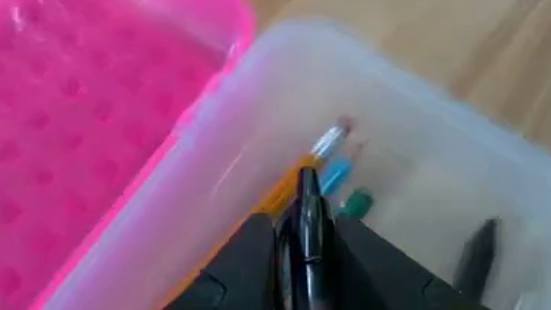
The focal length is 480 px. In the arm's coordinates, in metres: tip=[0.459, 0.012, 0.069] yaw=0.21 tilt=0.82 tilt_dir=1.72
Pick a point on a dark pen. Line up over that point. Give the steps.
Dark pen: pixel (310, 275)
Where the gripper would land: (311, 241)
Gap right in the image ~ -0.003 m
Gap up in the image ~ -0.012 m
Image right, in the arm's axes = (cos(yaw), sin(yaw)) = (cos(0.21), sin(0.21)) = (0.978, 0.208)
Image up, in the arm's axes = (-sin(yaw), cos(yaw)) = (-0.208, 0.978)
Move = gap right * image right + gap up * image up = -0.003 * (0.978, 0.208) + (-0.012) * (-0.208, 0.978) = (0.000, -0.012) m
Target = tip + move = (0.459, 0.012) + (0.000, -0.012) = (0.459, 0.000) m
Length of the move = sqrt(0.000**2 + (-0.012)**2) = 0.012 m
Lined up to begin with (within 0.02 m)? 0.012 < 0.02, so yes
